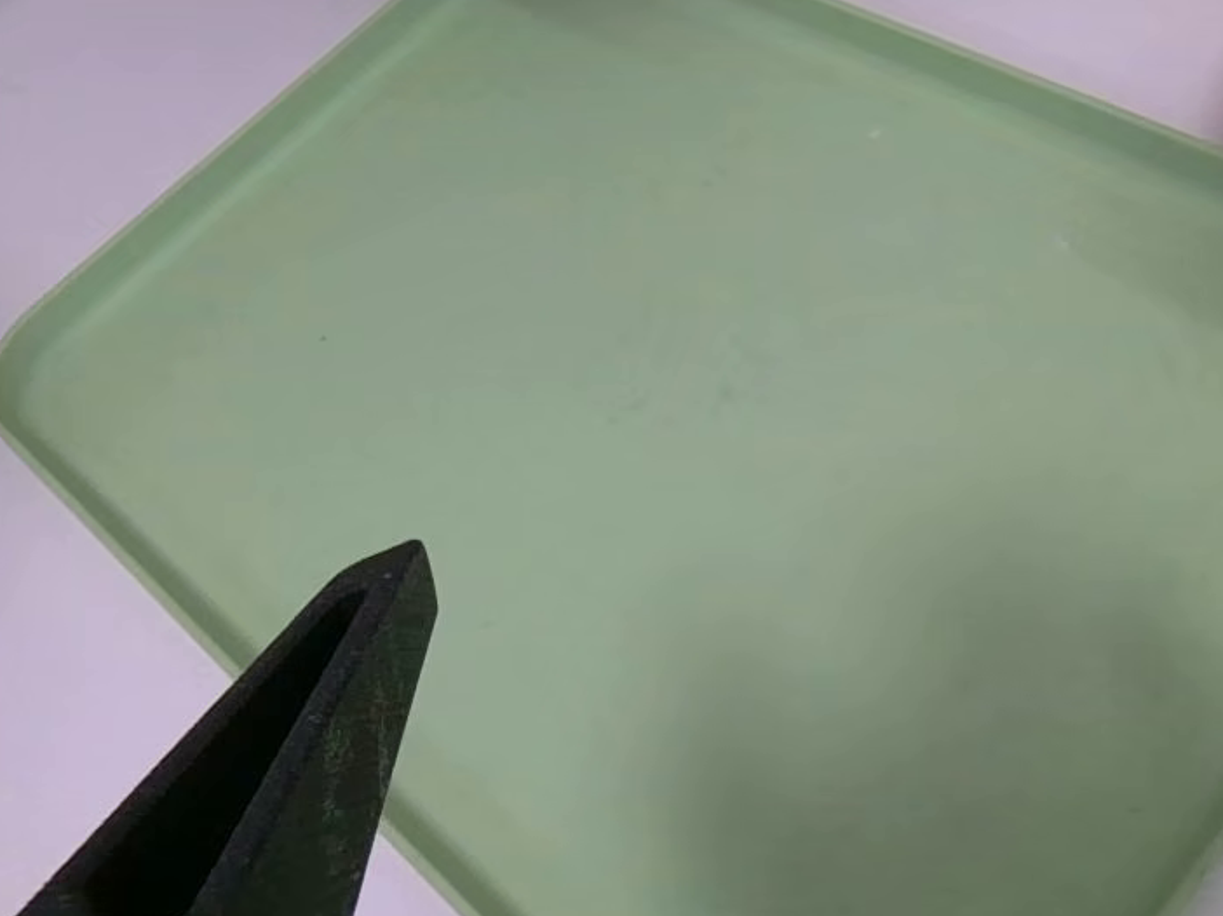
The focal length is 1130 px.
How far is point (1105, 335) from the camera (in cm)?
29.0
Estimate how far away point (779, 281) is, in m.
0.320
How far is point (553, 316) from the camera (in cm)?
33.1
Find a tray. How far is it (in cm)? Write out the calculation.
Position in the image: (866, 389)
Edge pixels: (400, 847), (1130, 118)
Apparent size = √((1130 − 400)² + (847 − 118)²) = 1032 px
Physical size ≈ 27.3 cm
Depth = focal length × physical size / apparent size = 1130 × 27.3 / 1032 = 29.9 cm
